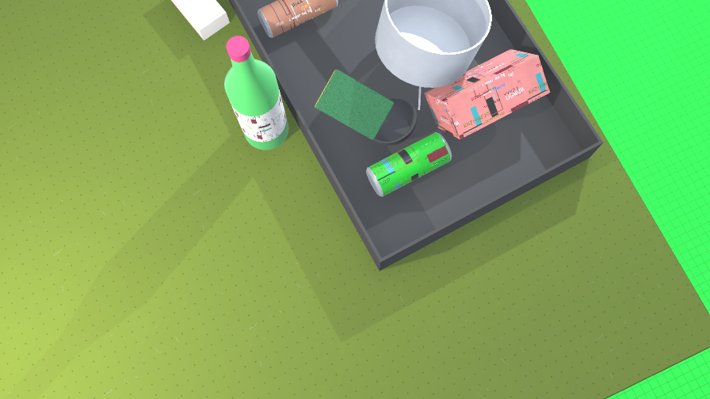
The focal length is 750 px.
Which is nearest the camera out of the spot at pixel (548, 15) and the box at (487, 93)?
the box at (487, 93)

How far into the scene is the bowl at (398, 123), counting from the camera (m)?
1.26 m

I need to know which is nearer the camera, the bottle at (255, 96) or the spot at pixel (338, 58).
the bottle at (255, 96)

